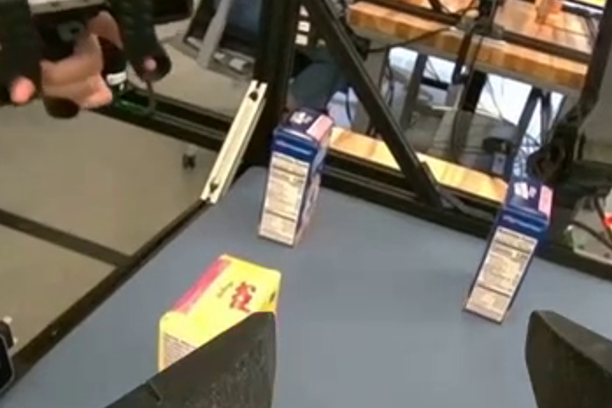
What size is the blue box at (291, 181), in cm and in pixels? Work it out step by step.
Actual size: about 13.1 cm
Edge pixels: (278, 241), (308, 109)
Size in pixels = sqrt((308 - 278)^2 + (241 - 109)^2) = 135 px
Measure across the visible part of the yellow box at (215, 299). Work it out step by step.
Actual size: about 7.3 cm
Edge pixels: (160, 329), (273, 269)
Size in pixels = sqrt((273 - 160)^2 + (329 - 269)^2) = 128 px
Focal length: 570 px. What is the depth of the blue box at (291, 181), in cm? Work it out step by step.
Distance = focal length * actual size / size in pixels = 570 * 13.1 / 135 = 55.3 cm
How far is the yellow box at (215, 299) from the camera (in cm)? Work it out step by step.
Distance = focal length * actual size / size in pixels = 570 * 7.3 / 128 = 32.5 cm
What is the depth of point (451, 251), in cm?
62.8
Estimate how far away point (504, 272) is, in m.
0.51
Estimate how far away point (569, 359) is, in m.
0.09
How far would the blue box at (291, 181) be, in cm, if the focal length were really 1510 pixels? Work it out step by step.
Distance = focal length * actual size / size in pixels = 1510 * 13.1 / 135 = 146.5 cm
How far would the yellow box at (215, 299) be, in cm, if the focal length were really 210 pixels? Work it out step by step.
Distance = focal length * actual size / size in pixels = 210 * 7.3 / 128 = 12.0 cm
